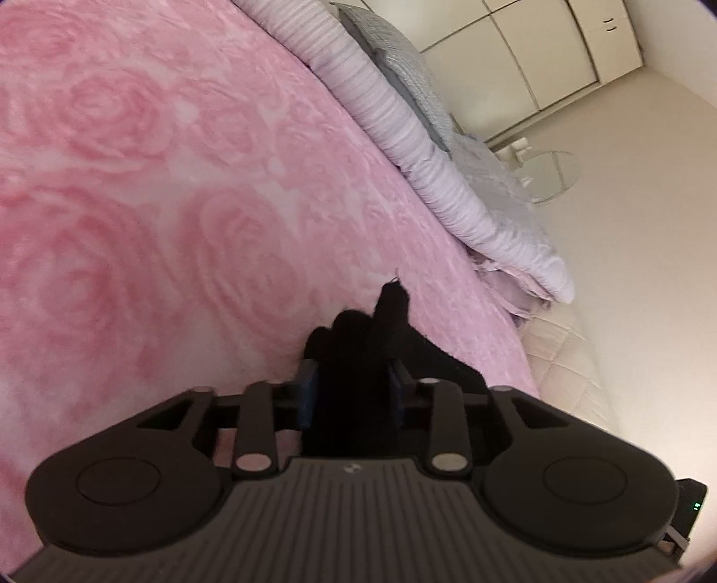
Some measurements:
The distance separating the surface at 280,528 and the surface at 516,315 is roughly 138.5 cm.
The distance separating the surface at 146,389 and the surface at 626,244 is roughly 186.3 cm.
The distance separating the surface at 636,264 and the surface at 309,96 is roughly 161.1 cm.
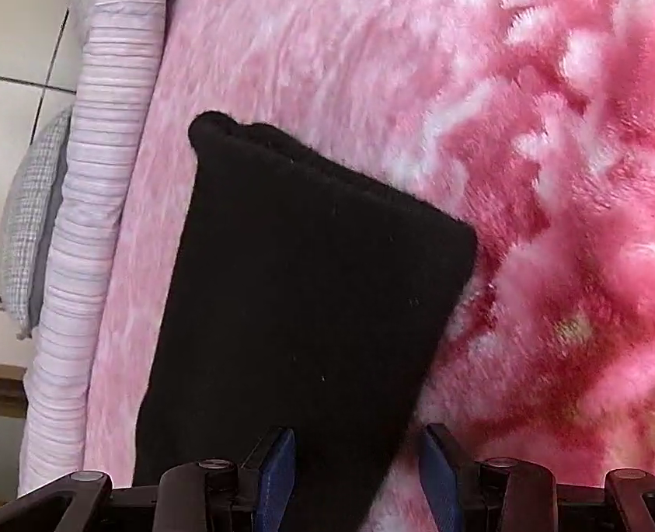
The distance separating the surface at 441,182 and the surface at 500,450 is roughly 7.9 cm.
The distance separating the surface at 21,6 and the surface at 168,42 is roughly 163.3 cm.
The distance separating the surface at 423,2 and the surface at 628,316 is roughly 13.6 cm.
